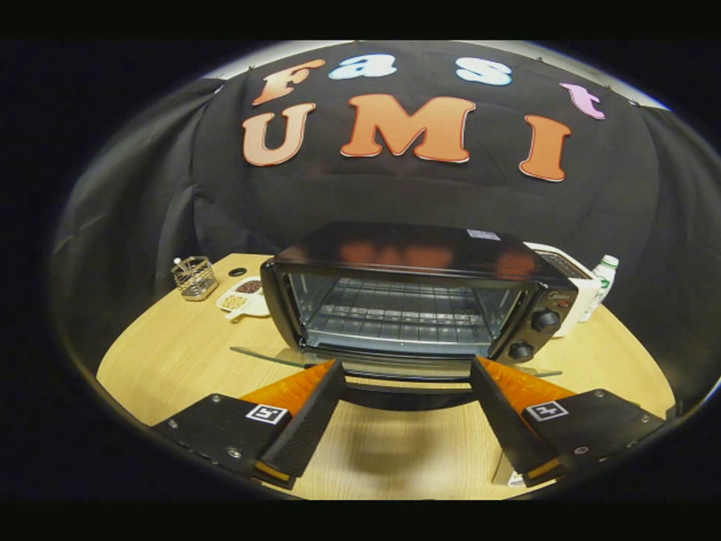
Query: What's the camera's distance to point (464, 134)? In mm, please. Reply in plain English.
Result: The depth is 596 mm.
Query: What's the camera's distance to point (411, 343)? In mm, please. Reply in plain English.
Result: The depth is 378 mm.
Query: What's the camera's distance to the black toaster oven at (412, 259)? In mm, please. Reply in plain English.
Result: The depth is 300 mm.
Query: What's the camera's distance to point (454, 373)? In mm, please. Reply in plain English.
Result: The depth is 338 mm.
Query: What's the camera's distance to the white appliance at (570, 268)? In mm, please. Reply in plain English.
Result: The depth is 350 mm.
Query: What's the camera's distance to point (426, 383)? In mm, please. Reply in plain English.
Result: The depth is 333 mm.
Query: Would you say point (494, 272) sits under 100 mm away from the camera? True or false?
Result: False.
